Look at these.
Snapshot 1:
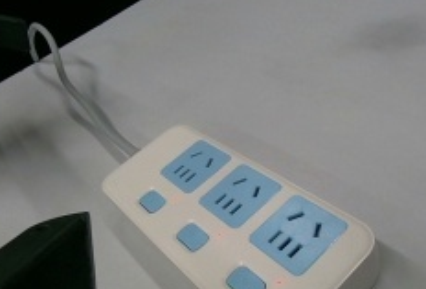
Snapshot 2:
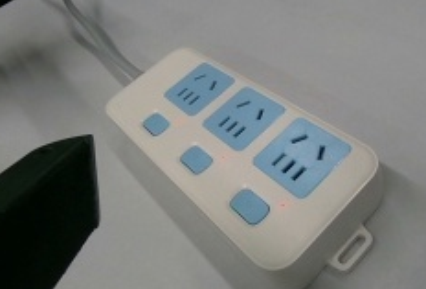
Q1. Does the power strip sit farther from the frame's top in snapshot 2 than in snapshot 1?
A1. no

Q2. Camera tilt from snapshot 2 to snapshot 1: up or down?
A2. up

